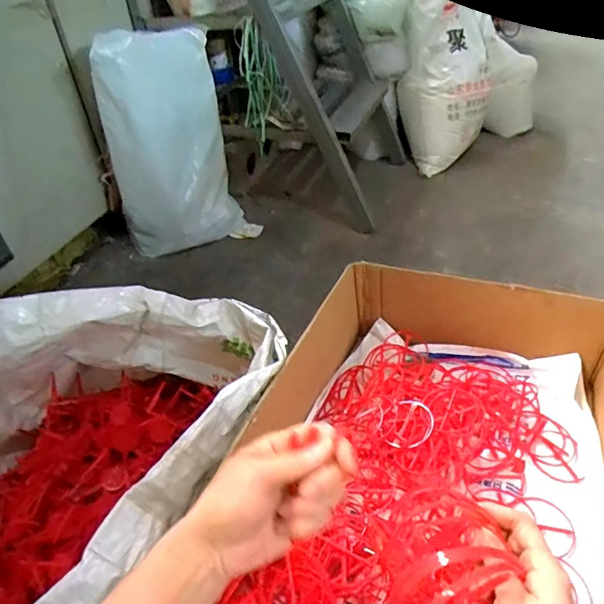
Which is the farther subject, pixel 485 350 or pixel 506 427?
pixel 485 350

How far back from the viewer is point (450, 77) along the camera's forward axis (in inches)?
62.67

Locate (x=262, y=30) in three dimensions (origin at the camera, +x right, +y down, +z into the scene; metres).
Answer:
(-0.107, -0.730, 1.235)

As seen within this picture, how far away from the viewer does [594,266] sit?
1303 millimetres

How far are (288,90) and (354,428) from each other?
104.1 centimetres

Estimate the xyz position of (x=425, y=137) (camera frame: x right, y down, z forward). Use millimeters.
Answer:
(455, -605, 1688)

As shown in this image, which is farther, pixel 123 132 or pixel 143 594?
pixel 123 132

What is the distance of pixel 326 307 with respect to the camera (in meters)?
0.792

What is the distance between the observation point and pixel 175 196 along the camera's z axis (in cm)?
133.6

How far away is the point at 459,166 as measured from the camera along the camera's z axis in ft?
5.626

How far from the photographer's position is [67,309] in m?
0.712

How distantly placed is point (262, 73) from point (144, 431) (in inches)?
40.15

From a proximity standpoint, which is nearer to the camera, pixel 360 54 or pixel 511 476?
pixel 511 476

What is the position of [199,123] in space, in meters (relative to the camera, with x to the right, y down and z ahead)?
(-0.287, -0.499, 1.287)

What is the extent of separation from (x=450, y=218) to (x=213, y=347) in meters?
0.941

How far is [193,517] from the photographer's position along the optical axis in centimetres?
31.3

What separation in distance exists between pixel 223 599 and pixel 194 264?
3.240ft

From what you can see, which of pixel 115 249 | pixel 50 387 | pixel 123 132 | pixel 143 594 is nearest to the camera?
pixel 143 594

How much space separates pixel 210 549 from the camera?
1.006ft

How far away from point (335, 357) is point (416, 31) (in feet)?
4.199

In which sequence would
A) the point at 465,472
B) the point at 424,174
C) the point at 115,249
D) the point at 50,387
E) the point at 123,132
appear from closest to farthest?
1. the point at 465,472
2. the point at 50,387
3. the point at 123,132
4. the point at 115,249
5. the point at 424,174

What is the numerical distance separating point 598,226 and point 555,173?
0.343m

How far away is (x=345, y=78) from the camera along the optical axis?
1.583m
